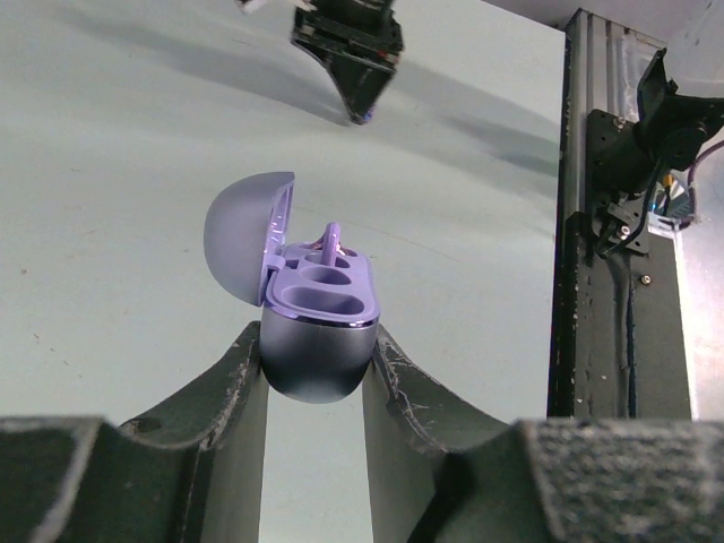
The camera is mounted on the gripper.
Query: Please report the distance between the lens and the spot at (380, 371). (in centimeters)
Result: about 11 cm
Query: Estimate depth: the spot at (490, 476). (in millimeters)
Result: about 32 mm
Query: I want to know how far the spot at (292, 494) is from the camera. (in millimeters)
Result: about 61 mm
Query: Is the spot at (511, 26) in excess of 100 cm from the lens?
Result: nope
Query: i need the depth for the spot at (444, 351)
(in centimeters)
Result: about 44 cm
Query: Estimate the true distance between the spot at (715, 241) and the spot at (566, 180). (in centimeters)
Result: about 19 cm
